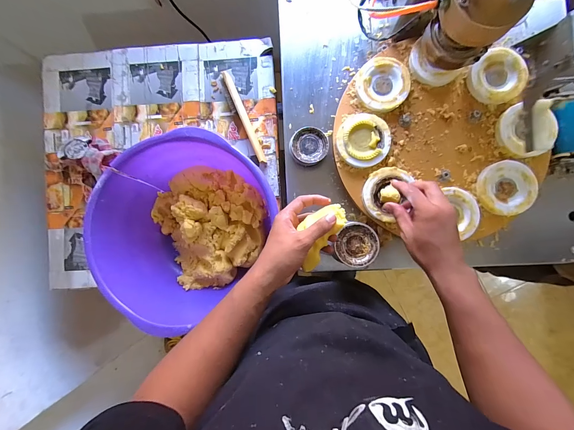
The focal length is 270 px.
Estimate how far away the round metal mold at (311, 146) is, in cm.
55.6
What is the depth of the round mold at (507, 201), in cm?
49.5
